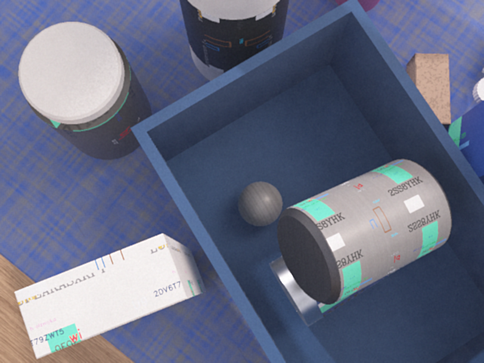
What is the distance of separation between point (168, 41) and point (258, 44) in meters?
0.137

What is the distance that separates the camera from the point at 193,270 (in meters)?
0.492

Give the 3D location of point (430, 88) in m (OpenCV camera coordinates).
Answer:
(0.171, -0.084, 0.545)

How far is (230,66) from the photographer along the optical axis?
51.9 centimetres

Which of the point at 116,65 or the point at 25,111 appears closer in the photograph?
the point at 116,65

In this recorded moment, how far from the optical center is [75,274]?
13.83 inches

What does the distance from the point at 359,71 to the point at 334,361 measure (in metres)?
0.256

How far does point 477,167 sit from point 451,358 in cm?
17.5

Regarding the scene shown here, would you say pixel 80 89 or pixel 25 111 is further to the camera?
pixel 25 111

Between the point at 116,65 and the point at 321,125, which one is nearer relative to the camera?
the point at 116,65

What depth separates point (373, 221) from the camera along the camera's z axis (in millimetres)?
407

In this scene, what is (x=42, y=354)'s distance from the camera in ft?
1.129

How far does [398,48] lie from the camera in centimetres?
58.4

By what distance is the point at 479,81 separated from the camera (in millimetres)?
572

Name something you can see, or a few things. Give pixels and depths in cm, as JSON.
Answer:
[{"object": "jar", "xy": [84, 88], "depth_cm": 43.4}, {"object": "box", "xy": [108, 293], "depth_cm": 35.0}]

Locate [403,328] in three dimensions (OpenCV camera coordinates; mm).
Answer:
(145, 132, 539)

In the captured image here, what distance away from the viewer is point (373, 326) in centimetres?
53.9

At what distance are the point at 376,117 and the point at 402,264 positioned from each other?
0.525 feet
